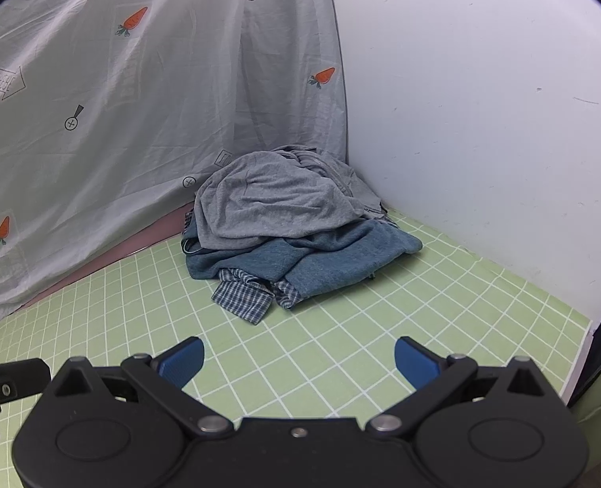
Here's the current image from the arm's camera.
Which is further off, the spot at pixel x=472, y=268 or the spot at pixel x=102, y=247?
the spot at pixel x=102, y=247
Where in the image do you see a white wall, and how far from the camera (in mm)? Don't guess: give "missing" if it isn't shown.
x=474, y=129, 368 mm
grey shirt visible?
yes
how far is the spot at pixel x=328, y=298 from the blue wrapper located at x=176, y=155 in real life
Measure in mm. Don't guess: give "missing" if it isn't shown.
missing
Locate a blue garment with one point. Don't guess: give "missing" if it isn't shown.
x=335, y=261
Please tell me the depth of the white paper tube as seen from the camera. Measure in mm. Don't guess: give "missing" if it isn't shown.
missing
